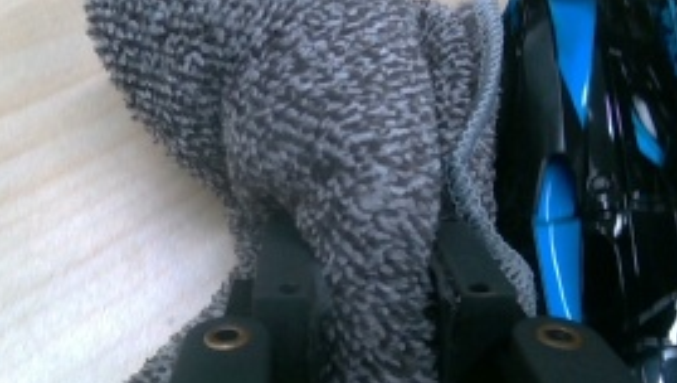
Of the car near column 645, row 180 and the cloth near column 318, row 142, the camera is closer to the cloth.
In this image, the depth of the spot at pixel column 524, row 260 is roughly 10.5 cm.
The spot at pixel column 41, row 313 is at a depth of 10.6 cm.
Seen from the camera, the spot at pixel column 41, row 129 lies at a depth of 11.7 cm.
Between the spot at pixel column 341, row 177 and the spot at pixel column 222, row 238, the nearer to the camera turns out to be the spot at pixel column 341, row 177.
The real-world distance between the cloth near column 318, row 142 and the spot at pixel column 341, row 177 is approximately 0.6 cm.
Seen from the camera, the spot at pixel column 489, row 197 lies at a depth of 10.0 cm.
